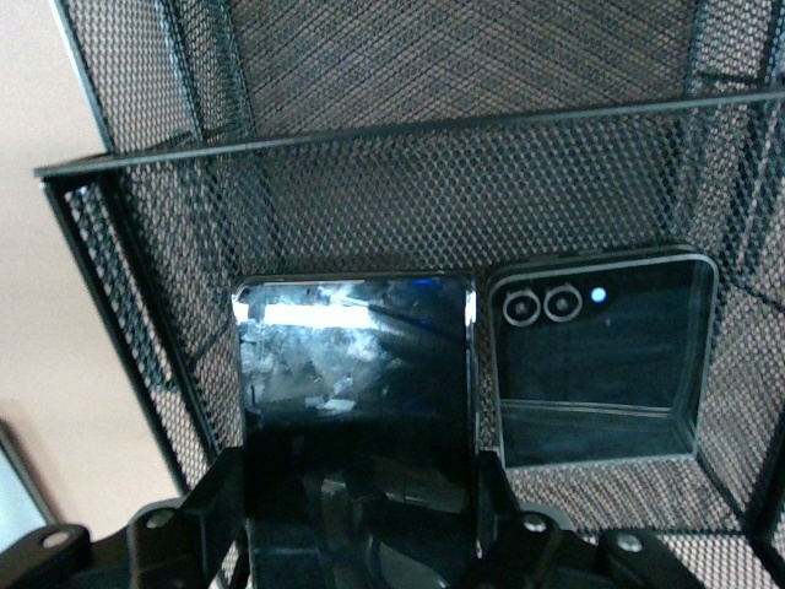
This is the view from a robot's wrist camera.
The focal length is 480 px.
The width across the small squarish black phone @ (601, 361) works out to 7 cm.
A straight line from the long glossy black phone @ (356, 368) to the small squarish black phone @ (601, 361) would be 8 cm long.
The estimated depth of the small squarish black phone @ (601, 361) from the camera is 16 cm.
